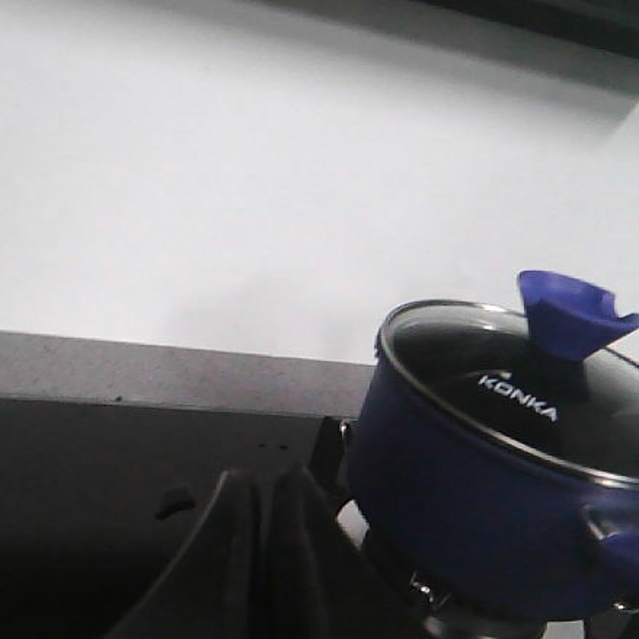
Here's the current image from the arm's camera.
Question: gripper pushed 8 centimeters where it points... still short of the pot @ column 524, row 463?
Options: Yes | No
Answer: Yes

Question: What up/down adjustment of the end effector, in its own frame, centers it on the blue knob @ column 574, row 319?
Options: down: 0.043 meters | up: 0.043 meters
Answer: down: 0.043 meters

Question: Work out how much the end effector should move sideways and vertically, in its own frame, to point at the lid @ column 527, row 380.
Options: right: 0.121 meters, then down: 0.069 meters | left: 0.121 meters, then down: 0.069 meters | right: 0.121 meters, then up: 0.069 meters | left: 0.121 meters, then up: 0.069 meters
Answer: right: 0.121 meters, then down: 0.069 meters

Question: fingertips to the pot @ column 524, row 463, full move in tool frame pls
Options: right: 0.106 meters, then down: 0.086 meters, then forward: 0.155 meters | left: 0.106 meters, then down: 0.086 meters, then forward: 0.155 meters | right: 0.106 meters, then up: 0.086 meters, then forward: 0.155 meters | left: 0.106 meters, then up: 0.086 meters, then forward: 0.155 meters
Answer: right: 0.106 meters, then down: 0.086 meters, then forward: 0.155 meters

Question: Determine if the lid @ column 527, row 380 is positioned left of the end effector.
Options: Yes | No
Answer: No

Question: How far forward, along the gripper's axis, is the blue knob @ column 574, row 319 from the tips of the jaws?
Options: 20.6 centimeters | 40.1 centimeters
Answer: 20.6 centimeters

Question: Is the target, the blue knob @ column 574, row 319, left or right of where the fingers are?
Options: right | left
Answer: right

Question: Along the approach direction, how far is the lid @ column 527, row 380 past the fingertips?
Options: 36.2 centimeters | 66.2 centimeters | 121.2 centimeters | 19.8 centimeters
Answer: 19.8 centimeters

